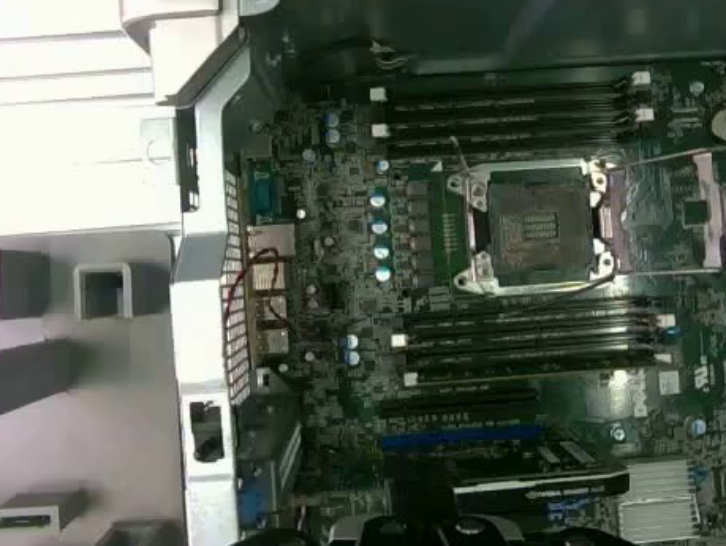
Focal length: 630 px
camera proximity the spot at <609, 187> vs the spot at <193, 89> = The spot at <193, 89>.
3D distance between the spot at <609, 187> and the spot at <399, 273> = 13 centimeters.
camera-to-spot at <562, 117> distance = 35 centimeters.
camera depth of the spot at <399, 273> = 36 centimeters.
